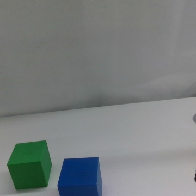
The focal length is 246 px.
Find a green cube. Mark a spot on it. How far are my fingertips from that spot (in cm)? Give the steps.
Where the fingertips would meet: at (100, 163), depth ~ 11.9 cm
Green cube: at (28, 164), depth ~ 35.7 cm
Forward = object depth - fingertip depth = 35.7 - 11.9 = 23.8 cm
Right of the fingertips ~ -9.1 cm
Down from the fingertips ~ 6.5 cm
Distance = sqrt(forward**2 + right**2 + down**2) = sqrt(23.8**2 + (-9.1)**2 + 6.5**2) = 26.3 cm
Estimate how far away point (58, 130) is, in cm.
51.7
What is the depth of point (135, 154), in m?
0.418
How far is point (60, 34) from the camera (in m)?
0.523
